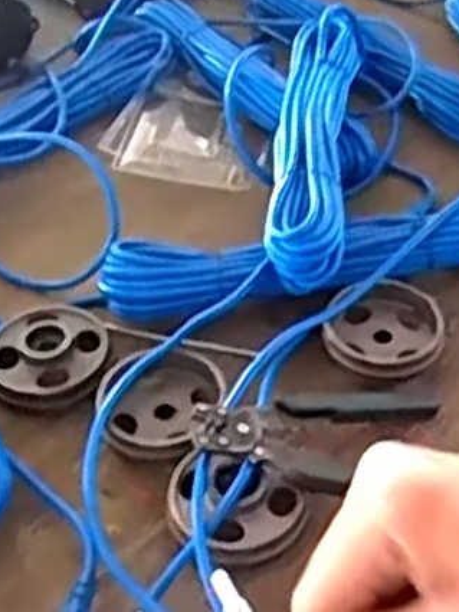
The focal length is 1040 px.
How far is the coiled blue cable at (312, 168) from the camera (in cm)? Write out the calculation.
Edges: (329, 6), (301, 295)
Physical span ~ 24.9 cm
Span in pixels = sqrt((329 - 301)**2 + (295 - 6)**2) = 290 px
Depth = focal length * physical span / span in pixels = 1040 * 24.9 / 290 = 89.3 cm
